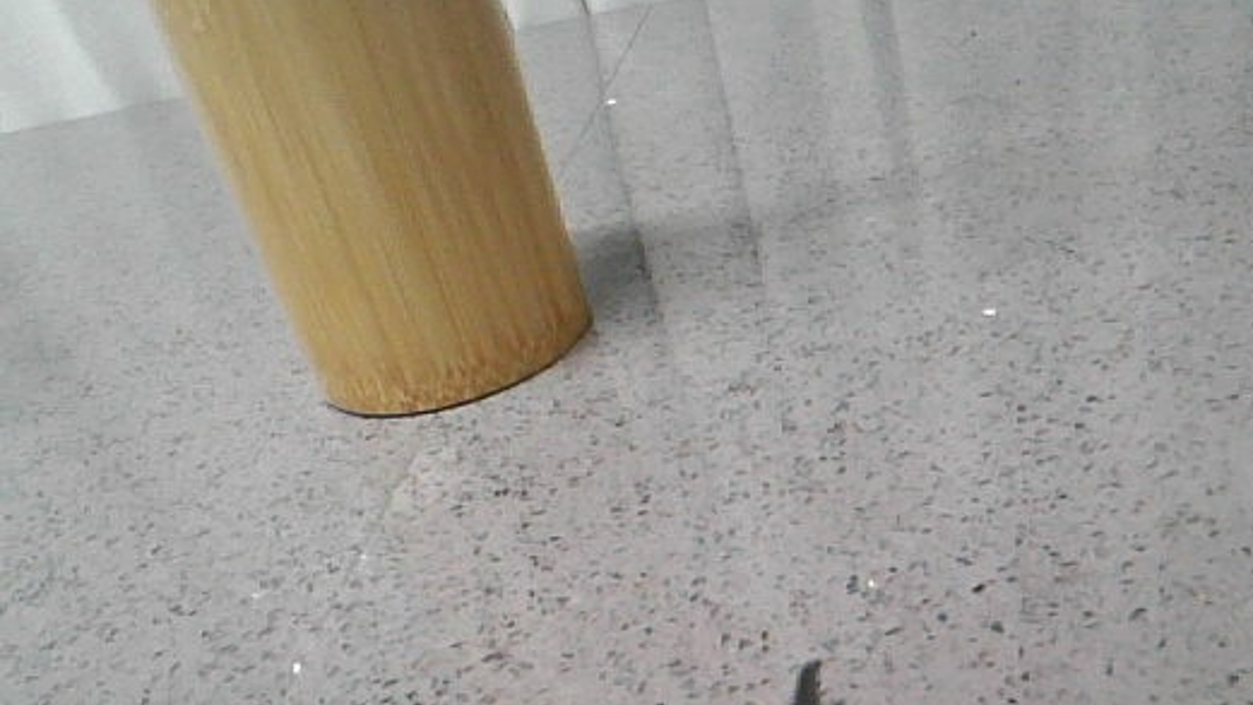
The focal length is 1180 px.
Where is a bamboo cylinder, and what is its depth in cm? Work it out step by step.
Position in the image: (349, 68)
Endpoints: (238, 194), (519, 82)
Apparent span = √((519 - 238)² + (194 - 82)²) = 302 px
Real span ≈ 7.5 cm
Distance = focal length · real span / apparent span = 1180 · 7.5 / 302 = 29.3 cm
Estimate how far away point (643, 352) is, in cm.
32.4
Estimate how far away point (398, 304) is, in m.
0.300
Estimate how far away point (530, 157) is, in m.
0.310
